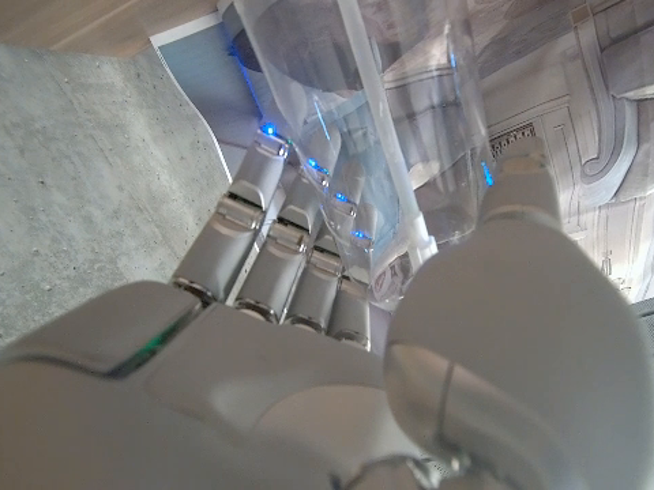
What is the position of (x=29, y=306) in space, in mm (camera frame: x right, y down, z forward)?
(-325, 64, 354)

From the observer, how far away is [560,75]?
0.506m

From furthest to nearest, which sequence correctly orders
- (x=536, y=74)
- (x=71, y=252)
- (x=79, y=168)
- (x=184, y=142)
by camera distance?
(x=184, y=142) → (x=536, y=74) → (x=79, y=168) → (x=71, y=252)

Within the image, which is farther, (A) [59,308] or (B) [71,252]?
(B) [71,252]

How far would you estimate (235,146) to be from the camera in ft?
1.955

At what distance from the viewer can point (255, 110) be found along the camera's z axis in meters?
0.629

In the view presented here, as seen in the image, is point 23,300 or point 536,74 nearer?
point 23,300

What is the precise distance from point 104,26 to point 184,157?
0.273 meters

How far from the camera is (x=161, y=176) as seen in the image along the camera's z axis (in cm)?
62.9

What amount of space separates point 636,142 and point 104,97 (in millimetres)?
927

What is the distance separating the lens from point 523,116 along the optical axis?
0.541m

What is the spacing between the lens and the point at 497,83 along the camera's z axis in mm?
555

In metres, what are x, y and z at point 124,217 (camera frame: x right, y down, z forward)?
(-0.325, -0.041, 0.514)

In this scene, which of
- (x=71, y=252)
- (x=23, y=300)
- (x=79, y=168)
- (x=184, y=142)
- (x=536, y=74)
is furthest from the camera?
(x=184, y=142)

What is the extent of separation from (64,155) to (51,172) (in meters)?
0.038

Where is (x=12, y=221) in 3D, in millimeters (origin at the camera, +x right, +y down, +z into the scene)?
(-353, -24, 368)

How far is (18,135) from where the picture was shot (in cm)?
40.6

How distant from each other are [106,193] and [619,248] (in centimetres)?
96.4

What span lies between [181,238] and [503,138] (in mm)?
656

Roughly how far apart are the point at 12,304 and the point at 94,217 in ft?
0.512

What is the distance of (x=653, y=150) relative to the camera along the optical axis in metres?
0.496

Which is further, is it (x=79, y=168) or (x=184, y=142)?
(x=184, y=142)

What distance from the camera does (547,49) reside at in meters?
0.510
